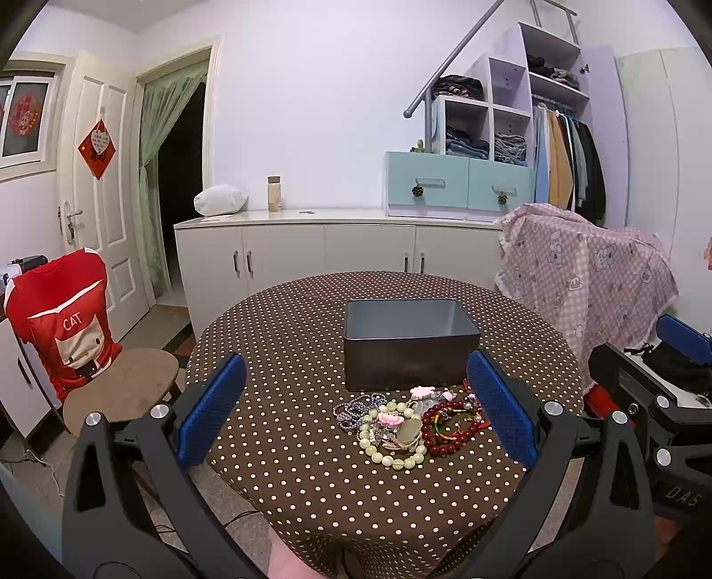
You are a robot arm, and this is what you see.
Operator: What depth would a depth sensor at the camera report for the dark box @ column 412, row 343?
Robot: 25.4 centimeters
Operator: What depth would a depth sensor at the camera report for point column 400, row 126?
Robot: 136.5 centimeters
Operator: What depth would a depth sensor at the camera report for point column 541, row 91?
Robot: 104.4 centimeters
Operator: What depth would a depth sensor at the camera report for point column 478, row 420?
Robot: 21.8 centimeters
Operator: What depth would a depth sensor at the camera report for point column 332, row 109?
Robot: 134.7 centimeters
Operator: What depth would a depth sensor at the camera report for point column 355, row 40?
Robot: 118.8 centimeters
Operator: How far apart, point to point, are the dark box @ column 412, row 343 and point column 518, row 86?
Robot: 154.1 centimeters
